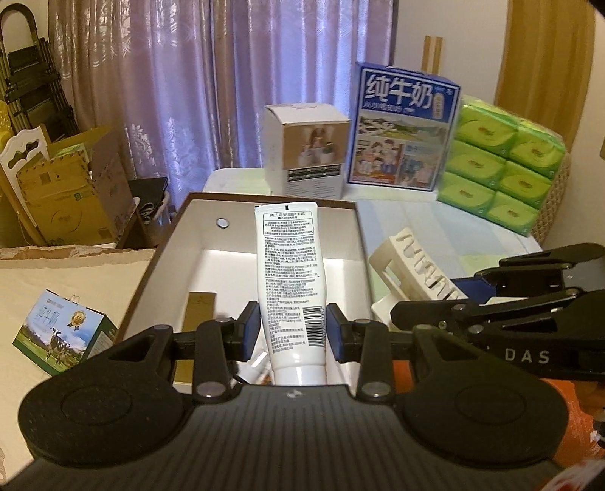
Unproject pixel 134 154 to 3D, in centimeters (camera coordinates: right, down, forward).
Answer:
(-96.0, -51.4, 144.4)

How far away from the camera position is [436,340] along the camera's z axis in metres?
0.081

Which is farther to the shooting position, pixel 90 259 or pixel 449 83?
pixel 90 259

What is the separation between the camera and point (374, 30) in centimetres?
107.3

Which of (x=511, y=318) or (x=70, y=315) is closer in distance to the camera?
(x=511, y=318)

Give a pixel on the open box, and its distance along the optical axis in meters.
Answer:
(166,241), 0.329 meters

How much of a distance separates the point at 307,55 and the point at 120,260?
1.213 meters

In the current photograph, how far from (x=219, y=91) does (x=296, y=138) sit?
3.236 ft

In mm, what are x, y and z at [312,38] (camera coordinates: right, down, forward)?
(87, -970, 1104)

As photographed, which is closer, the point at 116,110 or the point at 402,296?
the point at 402,296

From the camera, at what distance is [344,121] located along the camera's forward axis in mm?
477

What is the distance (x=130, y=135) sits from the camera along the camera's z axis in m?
1.351

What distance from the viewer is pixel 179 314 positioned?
0.371 metres

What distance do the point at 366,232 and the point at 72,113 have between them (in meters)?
1.788

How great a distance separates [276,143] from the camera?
1.631 ft

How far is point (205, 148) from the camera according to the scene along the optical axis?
149.5 centimetres

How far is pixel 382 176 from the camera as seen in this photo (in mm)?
633

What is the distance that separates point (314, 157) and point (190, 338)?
18.10 inches
